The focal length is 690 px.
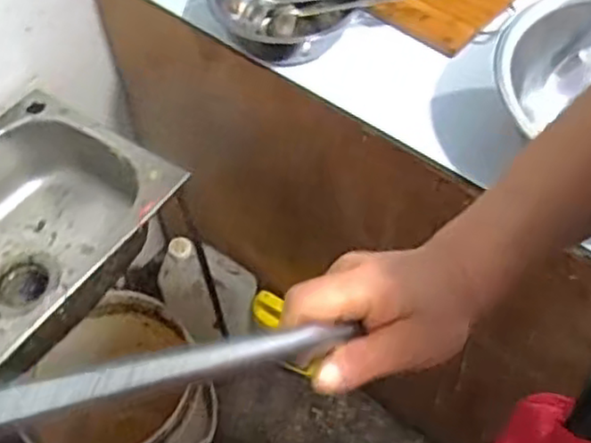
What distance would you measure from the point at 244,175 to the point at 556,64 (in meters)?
0.559

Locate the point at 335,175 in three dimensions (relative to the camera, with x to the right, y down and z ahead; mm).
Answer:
(62, -72, 1074)

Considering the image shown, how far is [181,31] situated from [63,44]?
23.1 cm

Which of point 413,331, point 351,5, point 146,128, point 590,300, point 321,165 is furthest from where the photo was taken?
point 146,128

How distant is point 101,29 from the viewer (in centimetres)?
114.8

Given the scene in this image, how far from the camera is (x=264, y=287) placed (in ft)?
4.666

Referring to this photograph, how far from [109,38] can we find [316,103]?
1.431 feet

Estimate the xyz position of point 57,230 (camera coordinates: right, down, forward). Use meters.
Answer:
(-0.379, 0.014, 1.111)

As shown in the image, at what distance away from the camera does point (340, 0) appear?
2.975 feet

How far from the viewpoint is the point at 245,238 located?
135.3 cm

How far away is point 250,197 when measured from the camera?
49.21 inches

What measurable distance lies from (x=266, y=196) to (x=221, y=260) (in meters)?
0.242

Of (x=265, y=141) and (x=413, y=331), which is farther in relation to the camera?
(x=265, y=141)

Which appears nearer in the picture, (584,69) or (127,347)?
(584,69)

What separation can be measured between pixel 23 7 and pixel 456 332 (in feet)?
2.961

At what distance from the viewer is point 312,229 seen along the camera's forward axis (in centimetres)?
123.6

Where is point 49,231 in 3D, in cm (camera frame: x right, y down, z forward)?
(-39.2, 1.5, 111.0)

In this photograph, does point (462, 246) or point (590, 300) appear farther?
point (590, 300)

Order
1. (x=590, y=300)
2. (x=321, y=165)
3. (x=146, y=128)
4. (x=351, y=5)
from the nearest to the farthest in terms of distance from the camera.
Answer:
(x=590, y=300) < (x=351, y=5) < (x=321, y=165) < (x=146, y=128)

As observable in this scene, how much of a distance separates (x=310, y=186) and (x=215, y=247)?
0.351 m

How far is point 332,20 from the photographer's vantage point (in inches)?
36.50

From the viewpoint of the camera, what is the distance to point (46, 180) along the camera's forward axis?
1123 mm

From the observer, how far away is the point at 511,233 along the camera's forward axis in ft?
1.341
